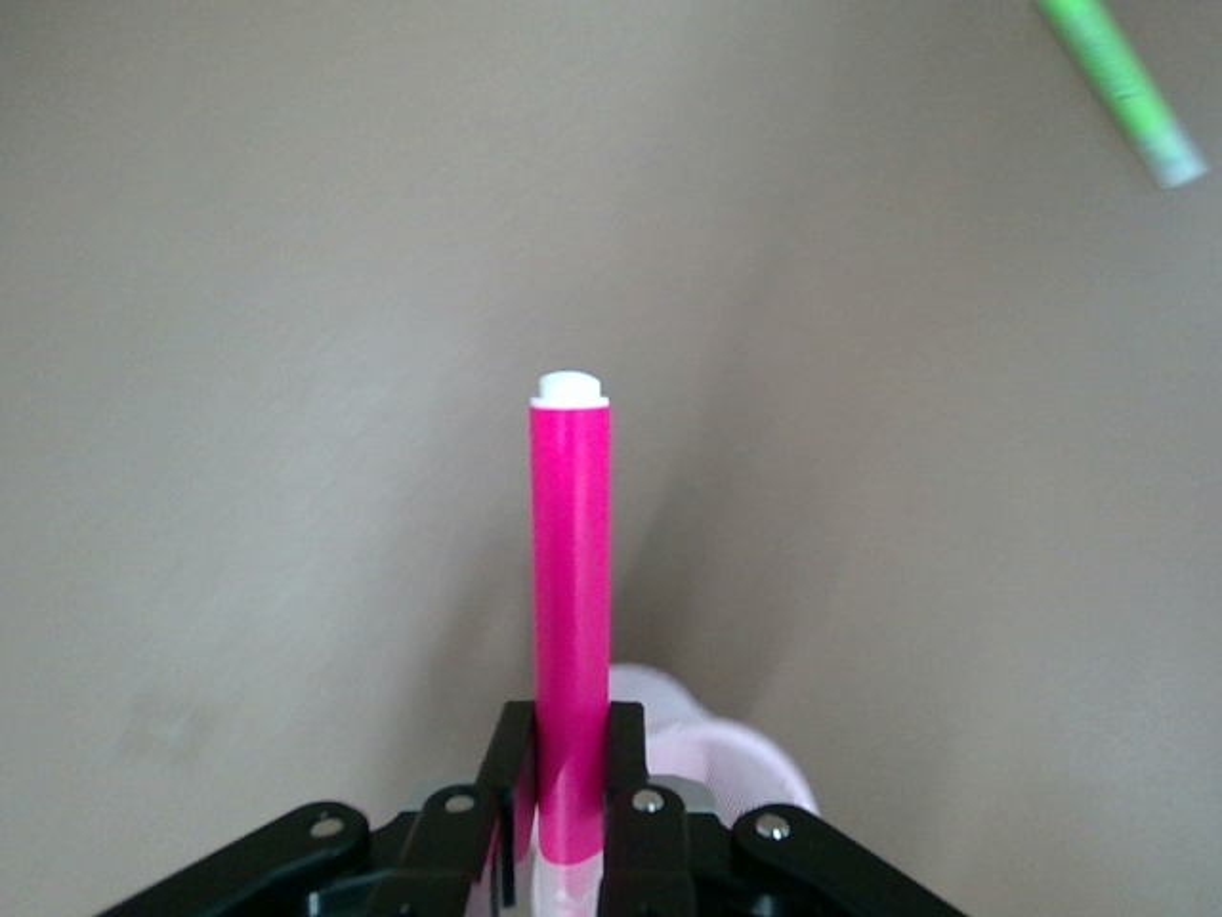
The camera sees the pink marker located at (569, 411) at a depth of 0.14 meters.
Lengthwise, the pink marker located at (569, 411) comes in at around 0.10 meters.
